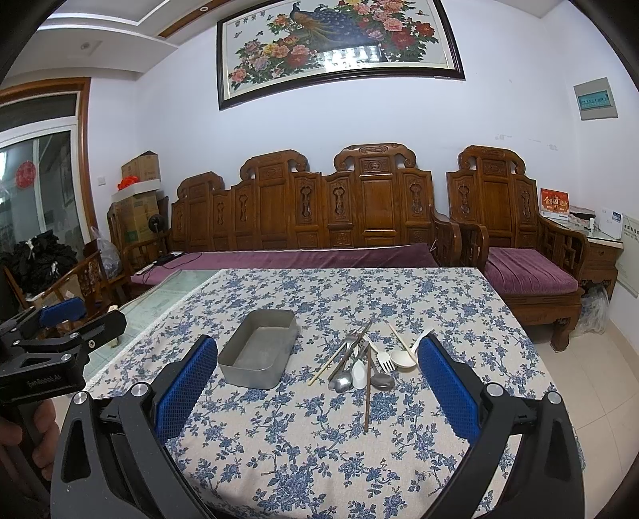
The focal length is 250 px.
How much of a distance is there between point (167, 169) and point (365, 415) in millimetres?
2447

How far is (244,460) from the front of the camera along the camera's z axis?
276 millimetres

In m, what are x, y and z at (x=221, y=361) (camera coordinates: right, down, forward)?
(-0.195, 0.187, 0.447)

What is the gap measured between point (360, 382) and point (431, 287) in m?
0.44

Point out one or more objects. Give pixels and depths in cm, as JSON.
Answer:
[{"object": "blue-and-white floral tablecloth", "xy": [339, 431], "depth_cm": 32.3}, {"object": "floral-clothed desk", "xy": [319, 439], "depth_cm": 31.1}, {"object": "dull grey metal tin", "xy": [257, 353], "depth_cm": 52.0}]

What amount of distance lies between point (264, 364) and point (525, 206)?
1.73 m

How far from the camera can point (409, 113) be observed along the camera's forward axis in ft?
4.15

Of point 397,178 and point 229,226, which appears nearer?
point 397,178

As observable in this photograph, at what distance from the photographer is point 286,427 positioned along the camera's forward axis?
1.109 feet

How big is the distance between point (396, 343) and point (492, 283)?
0.68 metres

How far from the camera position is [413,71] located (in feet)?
3.69

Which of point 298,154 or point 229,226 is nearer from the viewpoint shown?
point 298,154

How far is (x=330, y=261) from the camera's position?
133.0 centimetres

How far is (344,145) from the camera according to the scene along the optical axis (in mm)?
1451

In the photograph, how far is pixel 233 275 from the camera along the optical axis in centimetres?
97.8

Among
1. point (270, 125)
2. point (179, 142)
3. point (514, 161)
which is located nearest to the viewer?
point (514, 161)

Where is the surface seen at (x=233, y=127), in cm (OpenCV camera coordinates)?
(-65.1, -109.2, 158.7)

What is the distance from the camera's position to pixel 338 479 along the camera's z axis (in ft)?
0.80
